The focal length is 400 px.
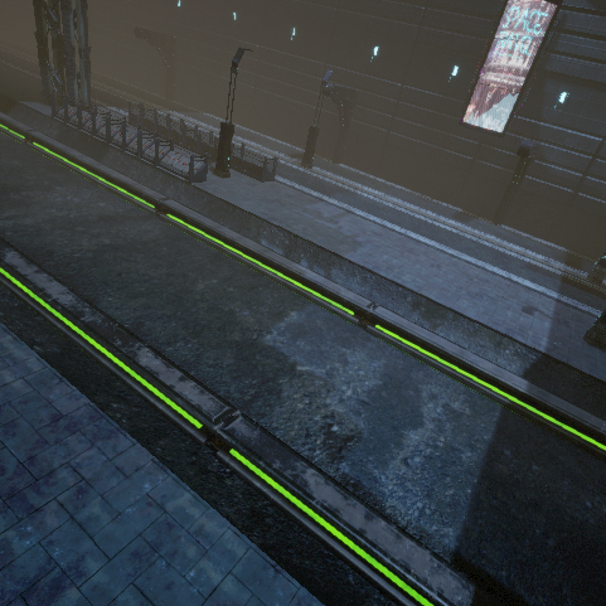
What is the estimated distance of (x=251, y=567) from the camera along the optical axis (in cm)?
544

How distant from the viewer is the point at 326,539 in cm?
684

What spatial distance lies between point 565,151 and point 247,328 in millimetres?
21037

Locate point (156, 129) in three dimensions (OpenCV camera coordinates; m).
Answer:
(-8.56, -10.25, 24.23)

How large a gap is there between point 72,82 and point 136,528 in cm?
2531

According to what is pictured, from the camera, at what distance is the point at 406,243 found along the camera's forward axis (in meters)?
17.8

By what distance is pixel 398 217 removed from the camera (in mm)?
21117

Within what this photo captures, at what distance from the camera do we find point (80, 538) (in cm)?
537

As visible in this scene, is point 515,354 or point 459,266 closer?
point 515,354

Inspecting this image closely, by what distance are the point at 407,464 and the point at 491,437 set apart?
279 cm

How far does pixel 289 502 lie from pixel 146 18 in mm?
42167

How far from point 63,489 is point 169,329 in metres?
5.57

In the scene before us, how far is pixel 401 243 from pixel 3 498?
51.2ft

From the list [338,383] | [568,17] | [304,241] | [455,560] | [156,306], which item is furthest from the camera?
[568,17]

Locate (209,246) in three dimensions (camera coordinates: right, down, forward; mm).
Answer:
(-3596, -2207, 15911)

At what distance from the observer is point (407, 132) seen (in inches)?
1033

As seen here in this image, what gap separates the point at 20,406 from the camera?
688 centimetres

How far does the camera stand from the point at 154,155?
1965 cm

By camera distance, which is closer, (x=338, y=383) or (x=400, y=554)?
(x=400, y=554)

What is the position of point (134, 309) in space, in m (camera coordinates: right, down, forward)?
(-4.70, 0.18, 11.53)

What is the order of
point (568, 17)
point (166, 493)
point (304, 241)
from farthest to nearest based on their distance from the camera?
point (568, 17)
point (304, 241)
point (166, 493)

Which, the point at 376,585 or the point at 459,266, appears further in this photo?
the point at 459,266

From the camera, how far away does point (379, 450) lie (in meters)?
8.97
